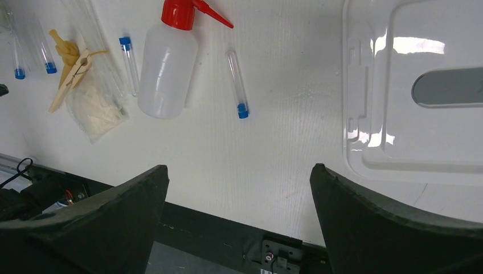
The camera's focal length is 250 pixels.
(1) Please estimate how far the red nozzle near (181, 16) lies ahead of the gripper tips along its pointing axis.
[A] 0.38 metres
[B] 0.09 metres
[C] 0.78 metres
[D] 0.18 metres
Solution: [D] 0.18 metres
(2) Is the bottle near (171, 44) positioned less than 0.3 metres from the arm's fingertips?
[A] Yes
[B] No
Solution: [A] Yes
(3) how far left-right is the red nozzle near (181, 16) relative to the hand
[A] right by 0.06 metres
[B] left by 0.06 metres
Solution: [B] left by 0.06 metres
